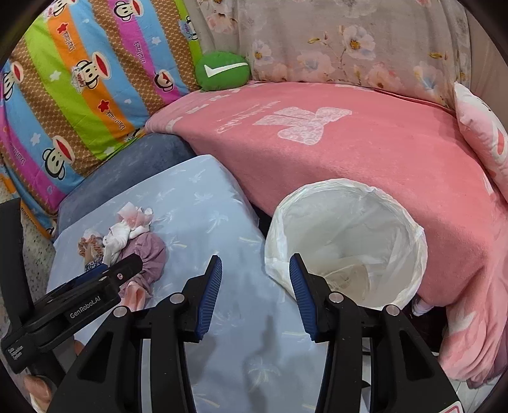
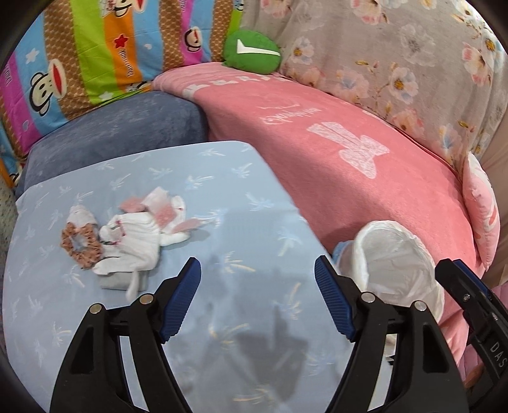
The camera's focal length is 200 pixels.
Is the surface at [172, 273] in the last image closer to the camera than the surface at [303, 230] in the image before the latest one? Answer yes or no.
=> Yes
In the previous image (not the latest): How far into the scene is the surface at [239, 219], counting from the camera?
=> 34.6 cm
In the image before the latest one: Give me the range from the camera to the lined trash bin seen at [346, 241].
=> 41.8 cm
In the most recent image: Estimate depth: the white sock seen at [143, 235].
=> 21.9 cm
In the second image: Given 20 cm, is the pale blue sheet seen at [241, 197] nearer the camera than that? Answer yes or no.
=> No
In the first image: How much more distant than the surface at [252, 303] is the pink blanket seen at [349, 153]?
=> 11.9 cm
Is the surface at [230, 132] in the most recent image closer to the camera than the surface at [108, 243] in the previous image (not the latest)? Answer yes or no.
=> No
